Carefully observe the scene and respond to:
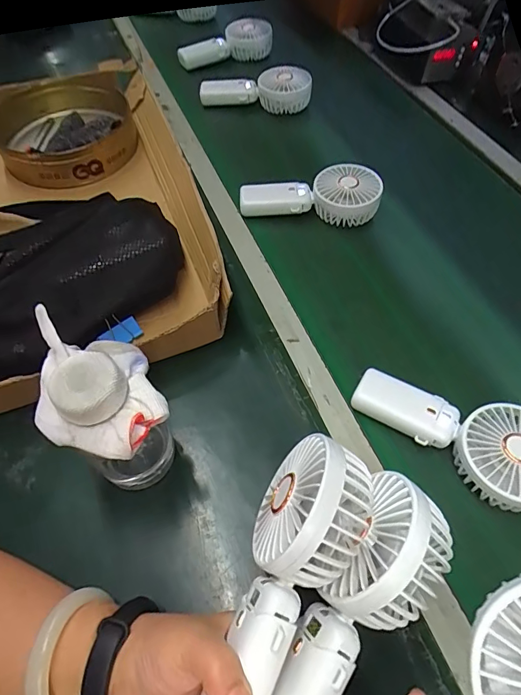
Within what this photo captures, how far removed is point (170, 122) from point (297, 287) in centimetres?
36.2

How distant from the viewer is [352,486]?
250mm

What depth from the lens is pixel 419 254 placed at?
0.548m

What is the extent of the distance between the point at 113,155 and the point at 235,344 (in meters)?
0.339

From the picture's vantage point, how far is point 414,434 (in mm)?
385

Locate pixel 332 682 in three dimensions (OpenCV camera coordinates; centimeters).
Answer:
(3.8, 17.9, 22.5)

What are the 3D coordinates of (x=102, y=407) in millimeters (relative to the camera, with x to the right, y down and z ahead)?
(-95, 36, 254)

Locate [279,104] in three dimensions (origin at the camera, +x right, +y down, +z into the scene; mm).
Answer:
(32, -409, 707)

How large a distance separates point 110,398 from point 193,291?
0.823 ft

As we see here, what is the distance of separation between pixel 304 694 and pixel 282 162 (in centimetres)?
83.3

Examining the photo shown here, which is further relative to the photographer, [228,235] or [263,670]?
[228,235]

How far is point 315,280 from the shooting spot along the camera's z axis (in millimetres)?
507

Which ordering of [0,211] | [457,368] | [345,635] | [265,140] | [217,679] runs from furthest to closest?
[265,140]
[0,211]
[457,368]
[345,635]
[217,679]

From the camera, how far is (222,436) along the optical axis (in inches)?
15.22

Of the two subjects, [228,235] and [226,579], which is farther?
[228,235]

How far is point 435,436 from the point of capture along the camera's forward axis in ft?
1.246

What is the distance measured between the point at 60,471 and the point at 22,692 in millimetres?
158

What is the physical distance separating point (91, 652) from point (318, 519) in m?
0.164

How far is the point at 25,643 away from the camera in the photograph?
255mm

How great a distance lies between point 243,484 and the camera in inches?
14.34

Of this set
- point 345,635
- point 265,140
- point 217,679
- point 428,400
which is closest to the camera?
point 217,679

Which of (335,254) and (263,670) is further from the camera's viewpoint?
(335,254)

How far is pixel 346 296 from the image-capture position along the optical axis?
496 millimetres
